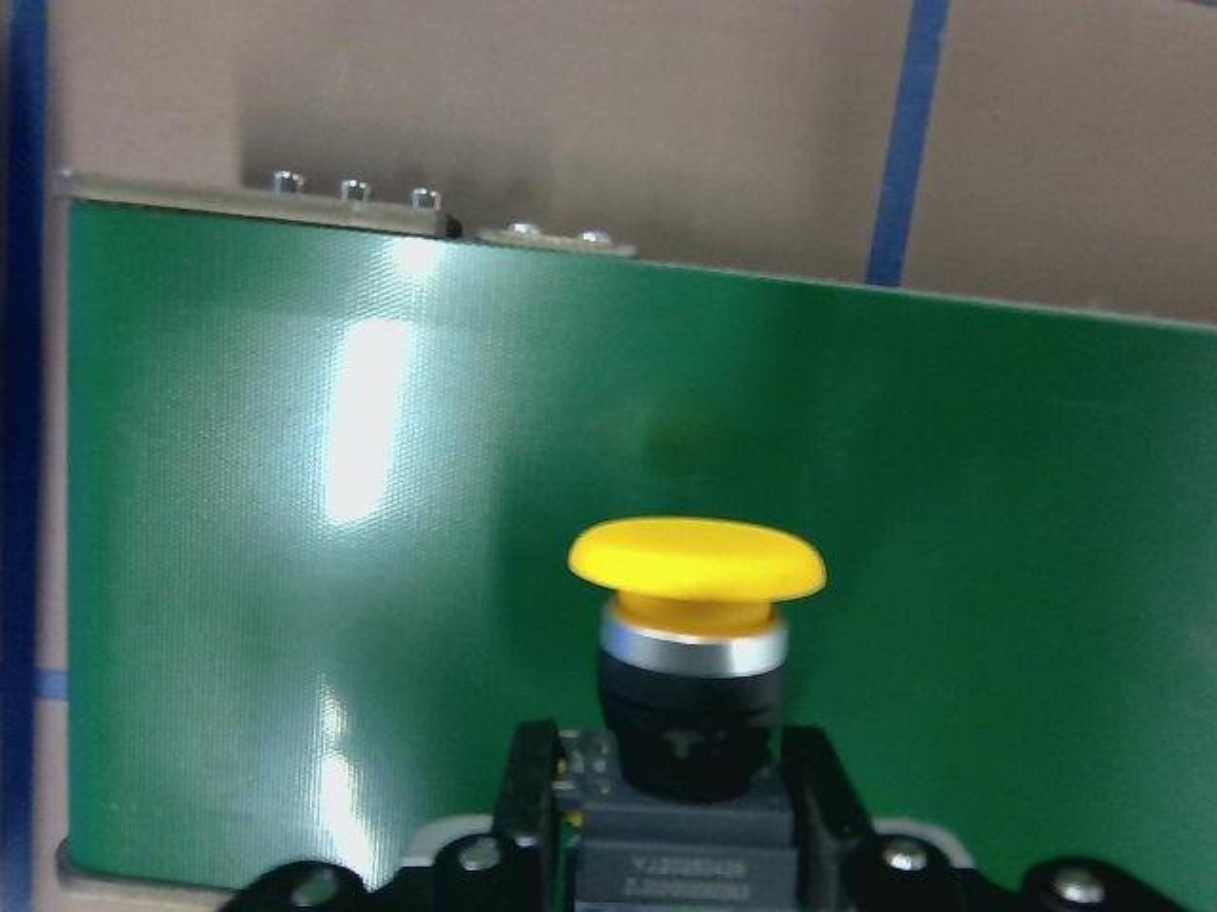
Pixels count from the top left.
### Measure longest side of the yellow button located at (x=687, y=574).
Based on the photo, the length of the yellow button located at (x=687, y=574) is estimated at 4.2 cm.

